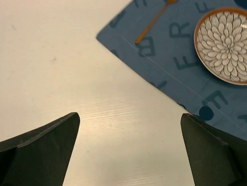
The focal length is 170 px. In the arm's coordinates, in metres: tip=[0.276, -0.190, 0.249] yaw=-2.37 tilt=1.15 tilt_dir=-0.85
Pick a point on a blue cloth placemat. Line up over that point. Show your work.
Blue cloth placemat: pixel (175, 48)
Where the gripper would land: (123, 132)
Gap right in the image: about 0.127 m
Gap up in the image: about 0.208 m
Image right, in the arm's axes = (cos(yaw), sin(yaw)) = (cos(-2.37), sin(-2.37)) = (-0.717, -0.697)
Image up, in the arm's axes = (-sin(yaw), cos(yaw)) = (0.697, -0.717)
Move = gap right * image right + gap up * image up = 0.127 * (-0.717, -0.697) + 0.208 * (0.697, -0.717) = (0.054, -0.238) m
Target = tip + move = (0.276, -0.190) + (0.054, -0.238) = (0.330, -0.428) m
Distance to move = sqrt(0.054^2 + (-0.238)^2) = 0.244 m
Lined up already (within 0.02 m)? 0.244 >= 0.02, so no
